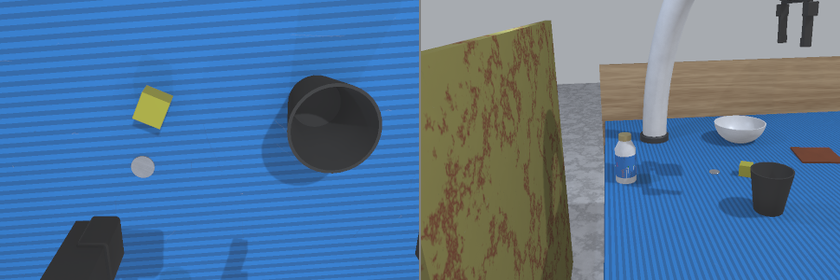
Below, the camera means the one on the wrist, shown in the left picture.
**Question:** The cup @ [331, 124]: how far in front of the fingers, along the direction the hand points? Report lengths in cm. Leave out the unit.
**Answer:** 30.8

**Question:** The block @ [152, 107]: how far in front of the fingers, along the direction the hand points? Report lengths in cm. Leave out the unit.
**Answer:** 28.5

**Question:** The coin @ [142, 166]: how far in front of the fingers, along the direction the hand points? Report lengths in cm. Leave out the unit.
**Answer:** 30.9

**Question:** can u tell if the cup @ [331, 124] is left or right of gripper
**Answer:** right

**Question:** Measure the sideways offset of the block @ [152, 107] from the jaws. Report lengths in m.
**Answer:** 0.095 left

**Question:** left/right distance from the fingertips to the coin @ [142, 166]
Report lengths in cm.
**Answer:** 11.5 left

